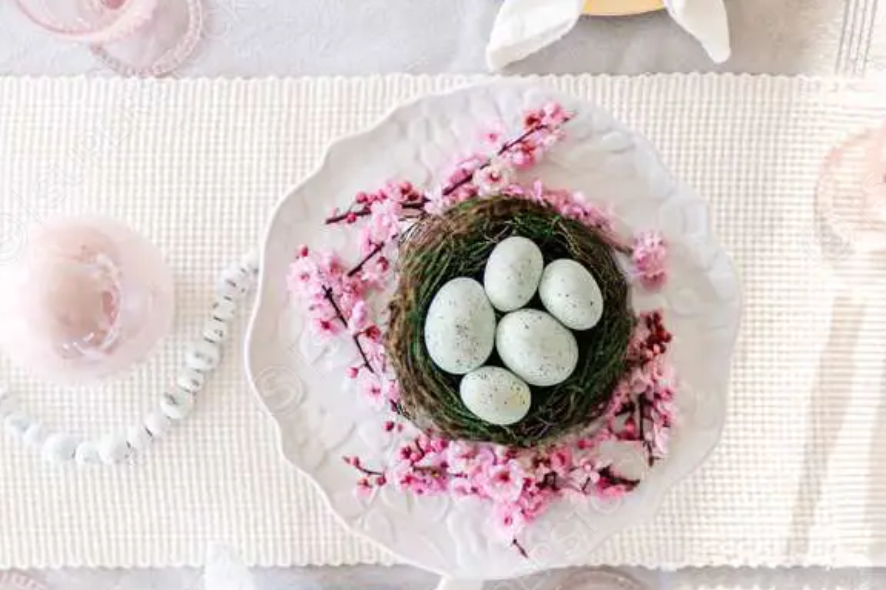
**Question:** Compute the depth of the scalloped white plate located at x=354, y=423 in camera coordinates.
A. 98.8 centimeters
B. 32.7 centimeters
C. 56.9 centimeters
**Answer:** A

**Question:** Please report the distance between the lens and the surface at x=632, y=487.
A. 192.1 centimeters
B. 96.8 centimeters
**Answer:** B

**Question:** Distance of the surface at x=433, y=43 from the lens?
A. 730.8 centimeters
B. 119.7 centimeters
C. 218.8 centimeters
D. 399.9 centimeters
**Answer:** B

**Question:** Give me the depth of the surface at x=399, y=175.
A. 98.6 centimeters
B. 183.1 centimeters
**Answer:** A

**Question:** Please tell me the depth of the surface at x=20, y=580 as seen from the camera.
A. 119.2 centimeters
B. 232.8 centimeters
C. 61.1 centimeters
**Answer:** A

